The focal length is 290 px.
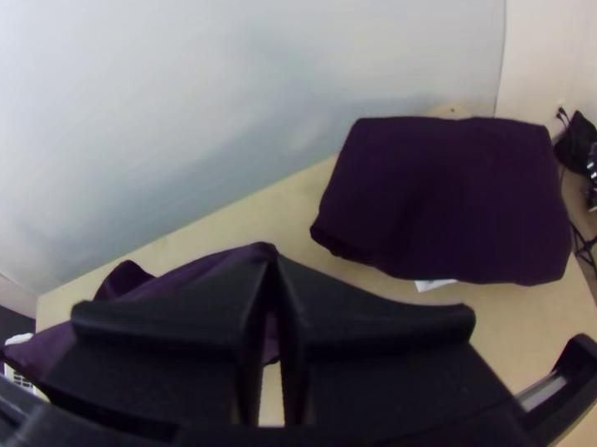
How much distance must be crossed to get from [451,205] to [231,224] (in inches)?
13.34

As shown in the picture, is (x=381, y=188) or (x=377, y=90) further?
(x=377, y=90)

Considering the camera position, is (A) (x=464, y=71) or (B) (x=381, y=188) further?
(A) (x=464, y=71)

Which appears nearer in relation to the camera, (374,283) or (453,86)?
(374,283)

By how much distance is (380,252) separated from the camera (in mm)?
293

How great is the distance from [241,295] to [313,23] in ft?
1.499

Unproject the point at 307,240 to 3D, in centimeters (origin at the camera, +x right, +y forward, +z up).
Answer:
(1.3, 41.4, -2.5)

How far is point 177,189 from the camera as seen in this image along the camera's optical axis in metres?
0.587

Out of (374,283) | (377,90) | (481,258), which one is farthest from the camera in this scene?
(377,90)

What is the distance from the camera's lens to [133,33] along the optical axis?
0.297 m

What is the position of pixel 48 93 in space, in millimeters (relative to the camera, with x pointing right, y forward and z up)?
(-426, 305, 208)

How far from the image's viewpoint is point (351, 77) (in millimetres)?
478

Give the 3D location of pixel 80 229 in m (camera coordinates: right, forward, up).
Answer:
(-0.571, 0.594, -0.035)

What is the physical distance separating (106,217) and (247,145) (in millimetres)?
404

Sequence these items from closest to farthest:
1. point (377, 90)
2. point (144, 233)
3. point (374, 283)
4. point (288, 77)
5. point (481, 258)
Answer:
point (481, 258) < point (374, 283) < point (288, 77) < point (377, 90) < point (144, 233)

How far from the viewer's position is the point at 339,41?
0.411 metres

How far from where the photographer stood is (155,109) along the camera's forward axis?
1.375 feet

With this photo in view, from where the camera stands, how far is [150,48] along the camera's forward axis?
32.8cm

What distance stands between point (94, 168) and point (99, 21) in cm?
31.0

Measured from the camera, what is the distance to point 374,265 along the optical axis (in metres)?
0.304

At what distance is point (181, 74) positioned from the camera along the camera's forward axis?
383mm

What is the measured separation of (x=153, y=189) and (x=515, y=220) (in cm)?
65.0

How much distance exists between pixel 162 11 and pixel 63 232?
0.636 m
